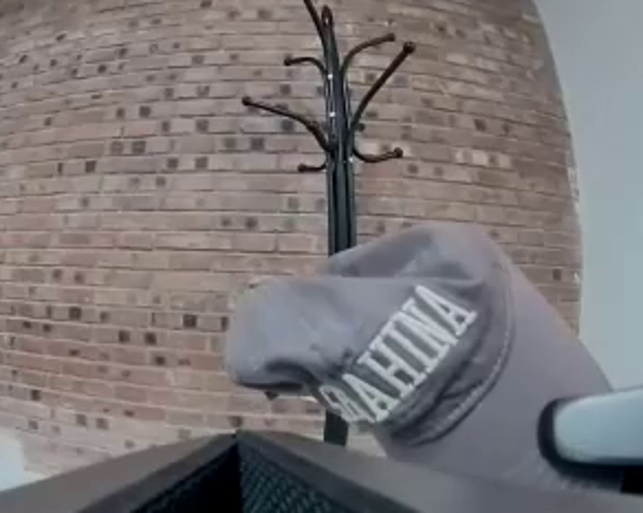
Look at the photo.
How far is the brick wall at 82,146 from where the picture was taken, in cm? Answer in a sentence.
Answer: Measured from the camera, the brick wall at 82,146 is 89.3 cm away.
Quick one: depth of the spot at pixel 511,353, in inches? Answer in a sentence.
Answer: The estimated depth of the spot at pixel 511,353 from the camera is 5.1 in.
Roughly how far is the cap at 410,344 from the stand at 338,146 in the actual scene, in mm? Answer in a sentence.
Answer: A straight line from the cap at 410,344 to the stand at 338,146 would be 628 mm long.
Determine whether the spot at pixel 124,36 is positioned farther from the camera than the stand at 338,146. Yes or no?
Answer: yes
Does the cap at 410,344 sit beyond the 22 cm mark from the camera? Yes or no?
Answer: no
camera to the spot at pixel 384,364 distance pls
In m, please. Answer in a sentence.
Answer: The spot at pixel 384,364 lies at roughly 0.127 m from the camera.
